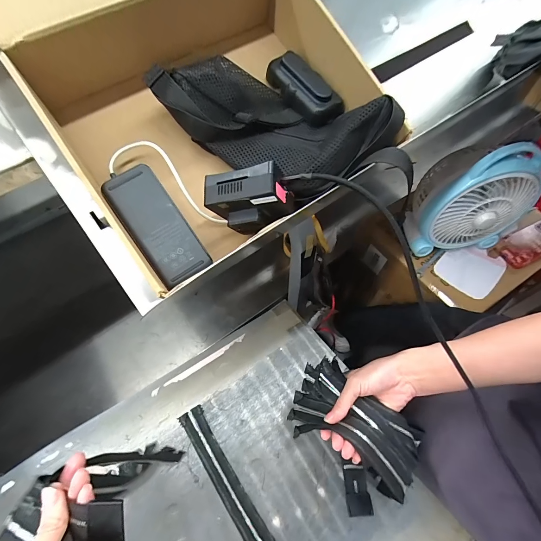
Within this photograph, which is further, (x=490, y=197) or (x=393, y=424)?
(x=490, y=197)

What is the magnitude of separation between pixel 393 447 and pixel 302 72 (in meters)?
0.465

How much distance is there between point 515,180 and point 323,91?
16.39 inches

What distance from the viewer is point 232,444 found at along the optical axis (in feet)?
1.395

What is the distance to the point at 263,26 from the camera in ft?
1.352

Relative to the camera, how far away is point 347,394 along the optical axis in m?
0.351

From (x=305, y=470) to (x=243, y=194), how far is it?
16.10 inches

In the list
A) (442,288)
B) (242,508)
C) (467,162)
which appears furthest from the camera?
(442,288)

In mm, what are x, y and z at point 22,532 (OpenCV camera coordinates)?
(-190, 201, 213)

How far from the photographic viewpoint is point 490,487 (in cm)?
33.9

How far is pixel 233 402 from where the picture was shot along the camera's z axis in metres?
0.458

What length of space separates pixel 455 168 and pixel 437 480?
1.827ft

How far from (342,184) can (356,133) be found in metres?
0.082

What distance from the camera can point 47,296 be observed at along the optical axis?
78.0 cm

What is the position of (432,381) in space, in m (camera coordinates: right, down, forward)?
(0.193, 0.132, 0.339)

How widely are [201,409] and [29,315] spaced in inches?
25.01

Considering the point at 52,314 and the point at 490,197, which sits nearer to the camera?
the point at 490,197

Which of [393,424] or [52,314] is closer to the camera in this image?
[393,424]

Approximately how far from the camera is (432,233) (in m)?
0.619

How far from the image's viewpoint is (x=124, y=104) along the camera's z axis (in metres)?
0.348

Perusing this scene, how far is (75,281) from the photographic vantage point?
782 millimetres

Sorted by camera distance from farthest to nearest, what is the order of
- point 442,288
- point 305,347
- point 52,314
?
point 52,314 > point 442,288 > point 305,347

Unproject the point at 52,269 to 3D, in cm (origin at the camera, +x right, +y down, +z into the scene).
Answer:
(-59.6, -0.1, 79.0)
